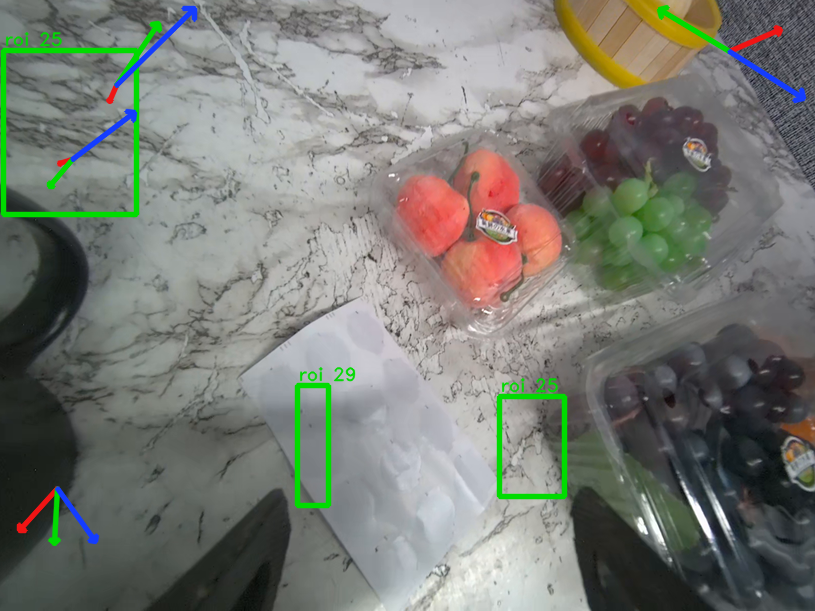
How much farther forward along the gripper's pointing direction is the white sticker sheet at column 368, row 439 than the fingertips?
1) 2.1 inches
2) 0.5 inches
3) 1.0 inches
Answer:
1)
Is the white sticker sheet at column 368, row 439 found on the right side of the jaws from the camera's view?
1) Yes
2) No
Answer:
2)
